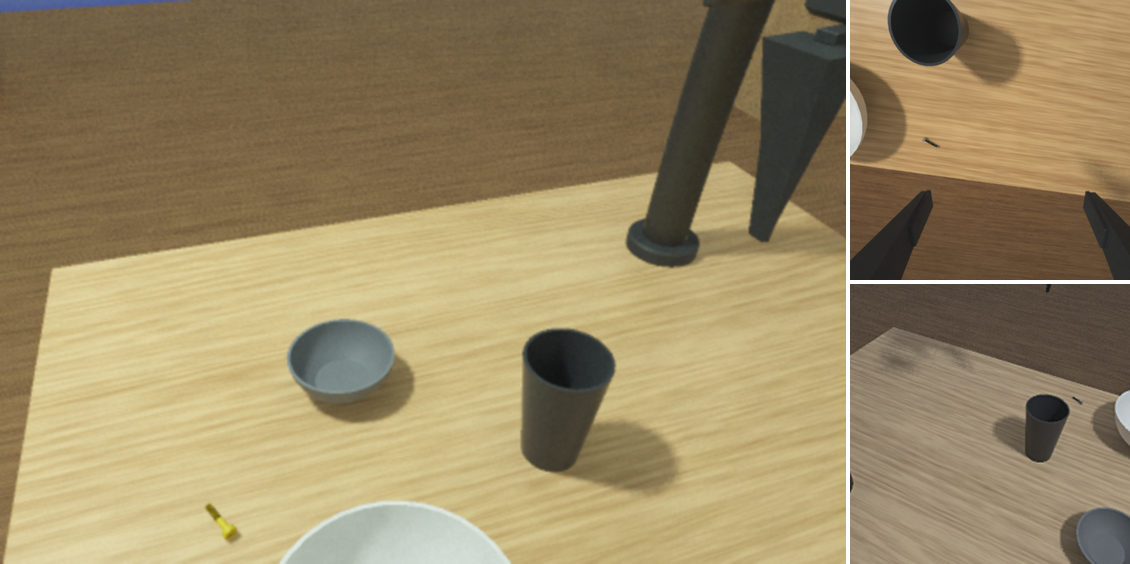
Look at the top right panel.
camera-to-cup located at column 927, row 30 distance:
32.5 centimeters
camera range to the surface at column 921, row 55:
27.9 centimeters
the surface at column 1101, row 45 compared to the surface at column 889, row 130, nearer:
The surface at column 1101, row 45
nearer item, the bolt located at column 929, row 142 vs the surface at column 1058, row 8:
The surface at column 1058, row 8
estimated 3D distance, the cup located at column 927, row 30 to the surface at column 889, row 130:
18.7 centimeters
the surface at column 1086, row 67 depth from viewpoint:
35.2 centimeters
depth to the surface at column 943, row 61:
25.8 centimeters
